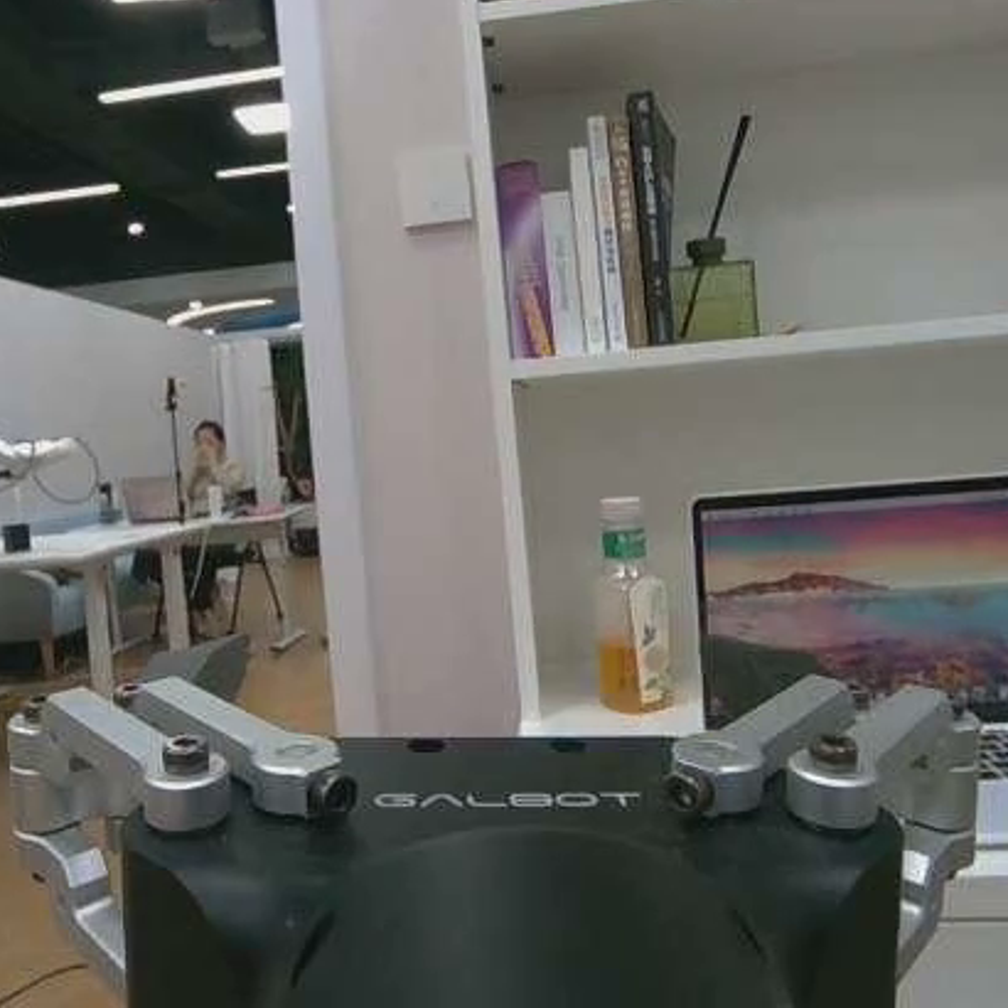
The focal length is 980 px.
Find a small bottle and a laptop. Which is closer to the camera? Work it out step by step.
Small bottle: pixel (633, 601), depth ≈ 91.4 cm
Laptop: pixel (945, 583), depth ≈ 76.4 cm
Compare the depths: 76.4 < 91.4
Closer to the camera: laptop
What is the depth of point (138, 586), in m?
5.145
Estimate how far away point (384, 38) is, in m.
1.189
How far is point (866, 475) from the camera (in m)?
1.103
